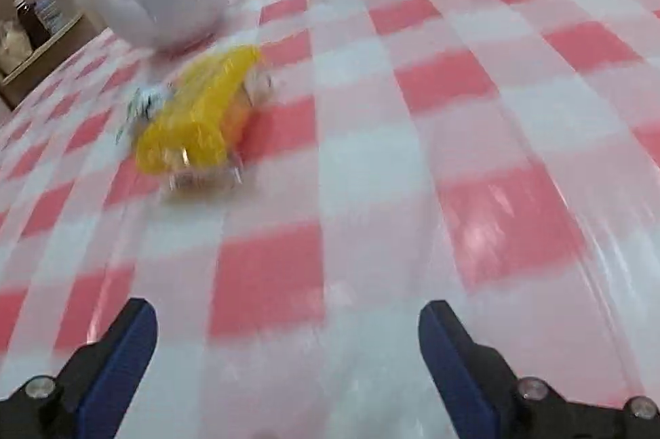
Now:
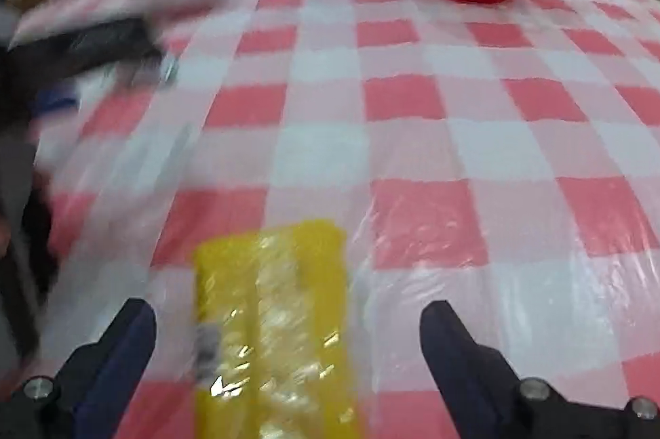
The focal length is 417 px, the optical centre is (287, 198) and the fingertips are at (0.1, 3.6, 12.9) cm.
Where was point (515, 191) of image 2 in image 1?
[592, 156]
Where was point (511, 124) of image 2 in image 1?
[565, 81]
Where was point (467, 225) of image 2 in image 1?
[552, 208]
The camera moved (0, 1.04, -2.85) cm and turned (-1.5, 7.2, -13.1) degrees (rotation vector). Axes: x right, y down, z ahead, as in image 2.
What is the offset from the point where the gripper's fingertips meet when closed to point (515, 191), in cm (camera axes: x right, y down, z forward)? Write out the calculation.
Match in image 1: (592, 156)
Lens distortion: too large to triangulate
Estimated depth ≈ 19.7 cm
Right of the camera ≈ 12.1 cm
Down from the camera ≈ -0.4 cm
From the fingertips = (right, down, depth) - fingertips = (12.1, -0.4, 19.7) - (0.1, 3.6, 12.9) = (12.0, -4.0, 6.8) cm
Is that point where the fingertips would close? no
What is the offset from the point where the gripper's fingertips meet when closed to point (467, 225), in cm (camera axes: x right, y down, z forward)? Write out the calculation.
Match in image 1: (552, 208)
Lens distortion: too large to triangulate
Estimated depth ≈ 18.7 cm
Right of the camera ≈ 8.6 cm
Down from the camera ≈ 1.3 cm
From the fingertips = (right, down, depth) - fingertips = (8.6, 1.3, 18.7) - (0.1, 3.6, 12.9) = (8.5, -2.3, 5.8) cm
Is that point where the fingertips would close? no
